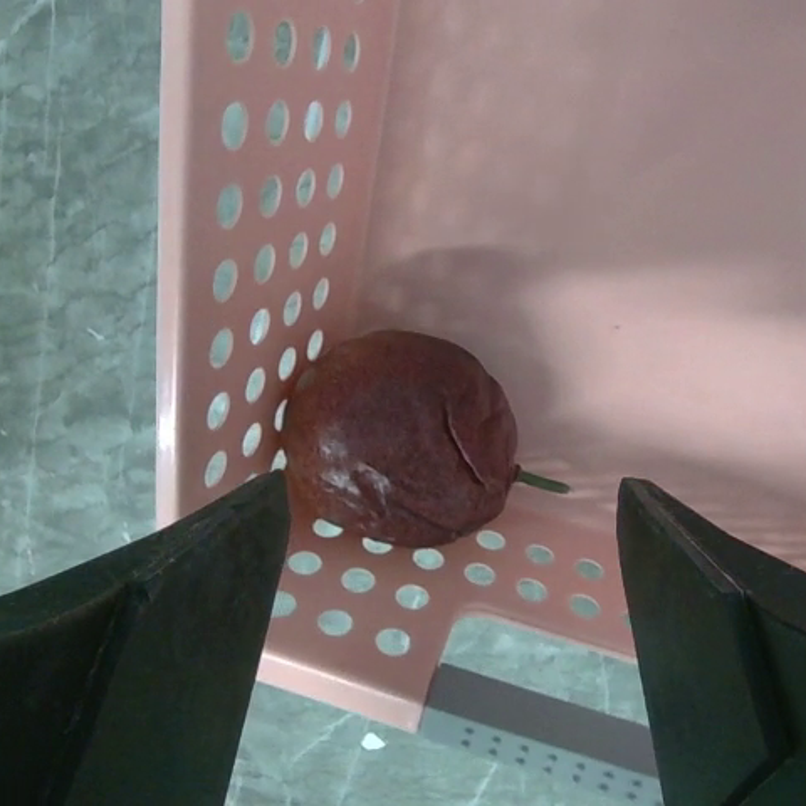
[request] Is the dark red-brown round fruit more than 10 cm in width?
[reply] No
[request] Give the depth of the dark red-brown round fruit relative to the camera. (in cm)
[reply] 17.3
